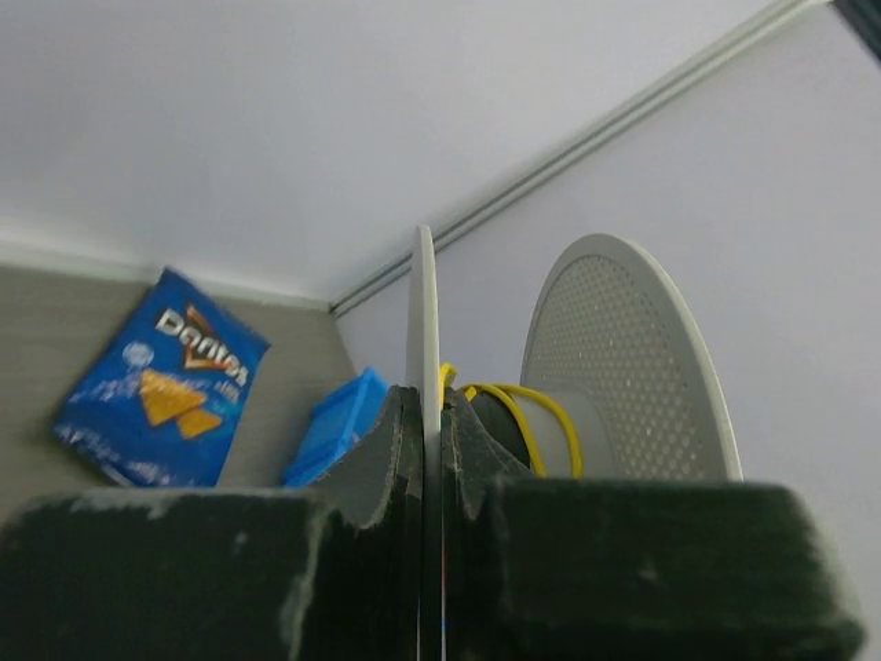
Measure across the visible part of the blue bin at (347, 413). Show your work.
Physical size ~ 19.4 cm
Opposite edges: (286, 470), (383, 382)
Size in the image = sqrt((383 - 286)**2 + (470 - 382)**2) = 131 px
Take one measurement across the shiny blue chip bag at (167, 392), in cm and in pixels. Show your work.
Physical size ~ 16.9 cm
Opposite edges: (108, 348), (231, 441)
Size in the image = sqrt((231 - 108)**2 + (441 - 348)**2) = 154 px
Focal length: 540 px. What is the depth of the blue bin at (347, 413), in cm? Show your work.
Distance from the camera = focal length * physical size / size in the image = 540 * 19.4 / 131 = 80.0 cm
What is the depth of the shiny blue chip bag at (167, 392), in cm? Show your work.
Distance from the camera = focal length * physical size / size in the image = 540 * 16.9 / 154 = 59.3 cm
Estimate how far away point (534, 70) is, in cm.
69.6
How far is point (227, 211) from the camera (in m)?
0.69
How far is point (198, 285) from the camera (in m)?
0.79
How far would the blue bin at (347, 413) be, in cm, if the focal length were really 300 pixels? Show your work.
Distance from the camera = focal length * physical size / size in the image = 300 * 19.4 / 131 = 44.4 cm
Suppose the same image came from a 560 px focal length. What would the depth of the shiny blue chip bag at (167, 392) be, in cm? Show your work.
Distance from the camera = focal length * physical size / size in the image = 560 * 16.9 / 154 = 61.5 cm
